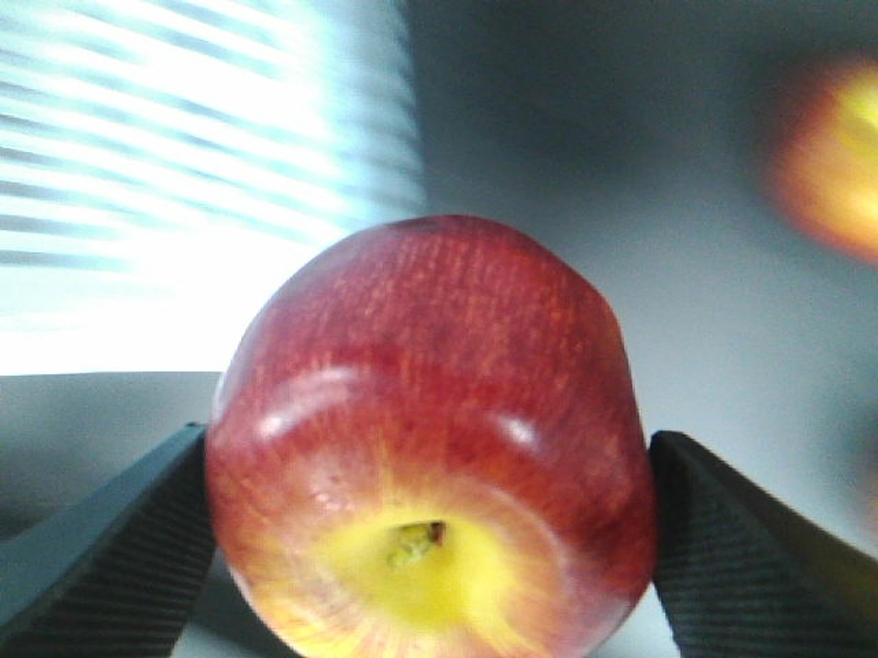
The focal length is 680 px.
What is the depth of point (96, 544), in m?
0.08
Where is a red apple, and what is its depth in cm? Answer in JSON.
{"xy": [439, 357], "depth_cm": 9.6}
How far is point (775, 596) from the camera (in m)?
0.08
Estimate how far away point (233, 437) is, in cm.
9.9
